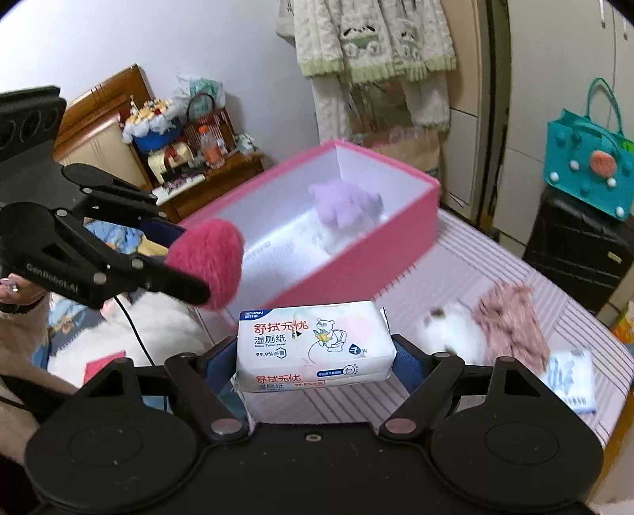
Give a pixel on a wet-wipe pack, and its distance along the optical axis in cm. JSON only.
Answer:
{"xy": [313, 345], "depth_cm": 13.8}

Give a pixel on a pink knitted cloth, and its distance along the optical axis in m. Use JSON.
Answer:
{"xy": [511, 325], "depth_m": 0.230}

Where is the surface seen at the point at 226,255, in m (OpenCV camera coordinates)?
(-0.052, -0.011, 0.172)

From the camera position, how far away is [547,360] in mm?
203

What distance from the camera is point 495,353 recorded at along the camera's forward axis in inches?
9.29

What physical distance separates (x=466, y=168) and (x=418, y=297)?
105.2 cm

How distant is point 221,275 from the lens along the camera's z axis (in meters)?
0.170

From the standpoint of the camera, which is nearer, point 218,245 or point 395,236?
point 218,245

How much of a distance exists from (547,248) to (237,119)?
136.8 cm

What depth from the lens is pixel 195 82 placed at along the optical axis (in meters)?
0.959

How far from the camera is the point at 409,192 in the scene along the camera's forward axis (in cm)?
36.1

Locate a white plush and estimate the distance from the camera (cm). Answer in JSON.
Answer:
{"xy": [452, 333], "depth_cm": 23.0}

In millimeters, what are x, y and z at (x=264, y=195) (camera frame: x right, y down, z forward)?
(-70, -115, 415)

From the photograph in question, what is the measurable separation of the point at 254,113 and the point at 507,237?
127.1 centimetres

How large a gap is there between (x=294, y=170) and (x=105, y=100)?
109.0 cm

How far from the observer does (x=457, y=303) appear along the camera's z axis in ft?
1.062

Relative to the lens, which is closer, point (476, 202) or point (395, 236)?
point (395, 236)

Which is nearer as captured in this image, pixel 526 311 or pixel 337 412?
pixel 526 311

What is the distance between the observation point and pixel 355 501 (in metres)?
0.039

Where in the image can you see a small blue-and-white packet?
(573,380)

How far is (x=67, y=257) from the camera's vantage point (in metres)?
0.108
